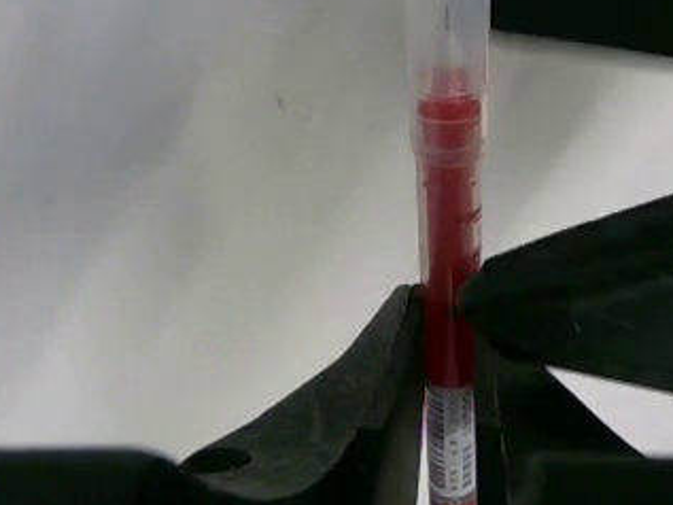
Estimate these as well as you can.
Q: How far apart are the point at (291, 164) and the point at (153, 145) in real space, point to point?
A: ~0.045 m.
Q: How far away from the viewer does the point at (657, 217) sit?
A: ~0.085 m.
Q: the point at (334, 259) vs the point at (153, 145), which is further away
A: The point at (334, 259).
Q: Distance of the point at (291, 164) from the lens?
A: ~0.283 m.
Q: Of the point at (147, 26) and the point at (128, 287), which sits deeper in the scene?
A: The point at (128, 287).
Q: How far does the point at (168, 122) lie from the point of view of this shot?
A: ~0.259 m.
